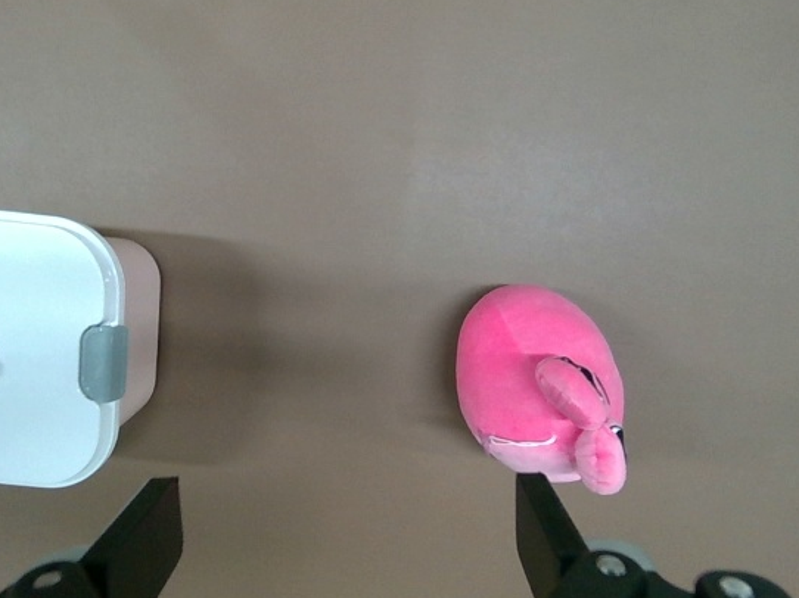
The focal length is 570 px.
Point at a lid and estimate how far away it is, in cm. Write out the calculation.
Position in the image: (18, 293)
Edge pixels: (19, 214), (19, 483)
Apparent size = 483 - 214 = 269 px
True size ~ 23.4 cm
Distance = focal length * true size / apparent size = 570 * 23.4 / 269 = 49.6 cm
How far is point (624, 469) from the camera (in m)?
0.429
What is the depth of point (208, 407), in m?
0.639
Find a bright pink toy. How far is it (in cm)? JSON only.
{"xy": [538, 382], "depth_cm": 44.0}
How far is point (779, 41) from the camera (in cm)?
56.7
